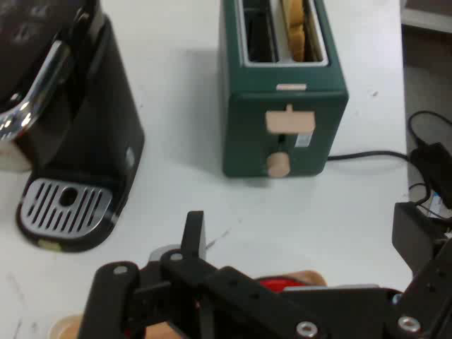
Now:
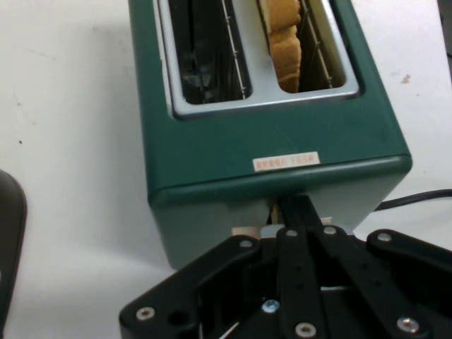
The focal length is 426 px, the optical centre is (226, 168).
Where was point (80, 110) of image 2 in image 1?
[176, 93]
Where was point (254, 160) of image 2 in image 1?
[278, 84]
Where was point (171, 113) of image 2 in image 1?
[242, 65]
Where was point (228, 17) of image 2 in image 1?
[270, 33]
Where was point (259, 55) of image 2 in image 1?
[284, 47]
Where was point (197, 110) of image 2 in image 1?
[254, 65]
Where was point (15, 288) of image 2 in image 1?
[136, 176]
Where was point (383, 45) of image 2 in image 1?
[363, 73]
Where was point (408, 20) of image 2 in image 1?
[381, 61]
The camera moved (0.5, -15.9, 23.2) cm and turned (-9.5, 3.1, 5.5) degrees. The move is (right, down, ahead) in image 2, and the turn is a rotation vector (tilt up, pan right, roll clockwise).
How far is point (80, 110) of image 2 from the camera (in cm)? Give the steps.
Match in image 1: (176, 93)
Lens distortion: small
Corrected for the turn = (176, 93) rotated by (9.5, -3.1, -5.5) degrees = (139, 23)
Disparity in y = 23 - 110 = -87 px
Pixels from centre = 23 - 168 = -145 px
Depth = (focal length * move down - pixels from centre * move ahead) / disparity = (426 * (-15.9) - (-145) * 23.2) / (-87) = (-6773.4 - (-3364)) / (-87) = -3409.4 / (-87) = 39.2 cm
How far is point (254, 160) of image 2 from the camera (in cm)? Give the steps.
Match in image 1: (278, 84)
Lens distortion: small
Corrected for the turn = (278, 84) rotated by (9.5, -3.1, -5.5) degrees = (245, 4)
Disparity in y = 4 - 160 = -156 px
Pixels from centre = 4 - 168 = -164 px
Depth = (focal length * move down - pixels from centre * move ahead) / disparity = (426 * (-15.9) - (-164) * 23.2) / (-156) = (-6773.4 - (-3804.8)) / (-156) = -2968.6 / (-156) = 19.0 cm
